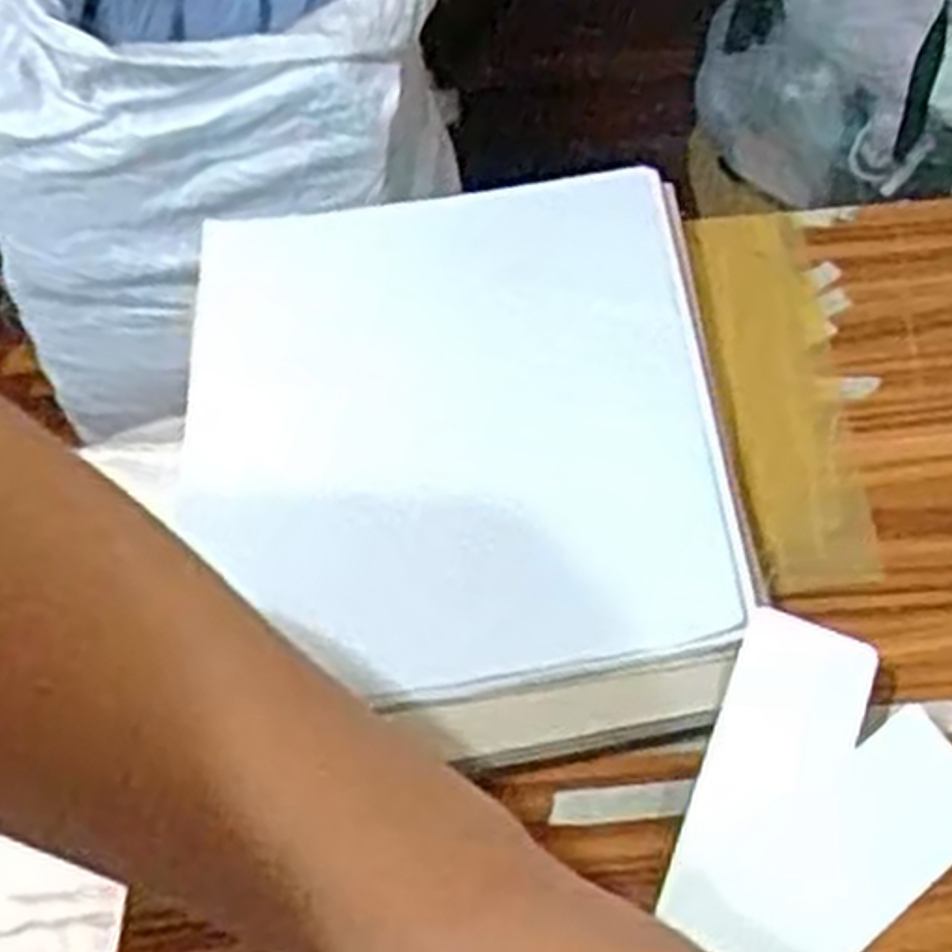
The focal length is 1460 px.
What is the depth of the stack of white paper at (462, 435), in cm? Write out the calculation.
Edges: (173, 499), (737, 499)
Actual span ≈ 22.4 cm
Span in the image = 737 − 173 = 564 px
Distance = focal length × actual span / span in the image = 1460 × 22.4 / 564 = 58.0 cm
